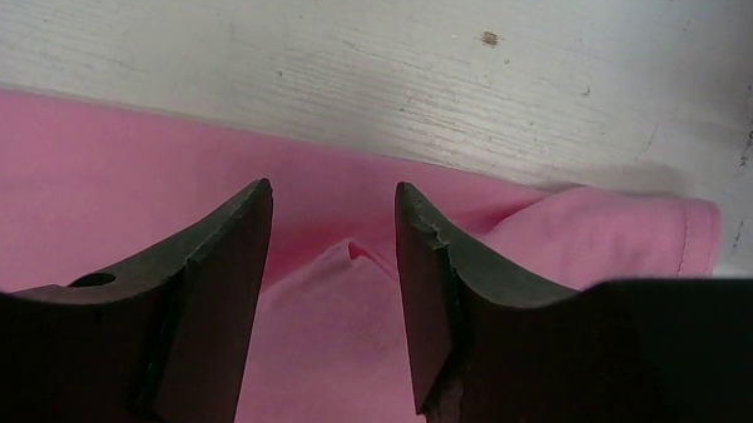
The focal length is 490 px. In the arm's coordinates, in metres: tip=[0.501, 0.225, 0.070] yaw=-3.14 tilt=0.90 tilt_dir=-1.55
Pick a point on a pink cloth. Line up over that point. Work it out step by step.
Pink cloth: pixel (67, 188)
Where the gripper would land: (339, 183)
Offset right in the image ≈ -0.111 m
Offset up in the image ≈ -0.004 m
Image right, in the arm's axes = (cos(yaw), sin(yaw)) = (cos(-3.14), sin(-3.14)) = (-1.000, -0.002)
Image up, in the arm's axes = (-sin(yaw), cos(yaw)) = (0.002, -1.000)
Move = offset right × image right + offset up × image up = -0.111 × (-1.000, -0.002) + (-0.004) × (0.002, -1.000) = (0.111, 0.004) m
New position = tip + move = (0.501, 0.225) + (0.111, 0.004) = (0.612, 0.229) m
Length of the move = √(0.111² + 0.004²) = 0.111 m
Lined up before the move (within 0.02 m)? 0.111 ≥ 0.02, so no
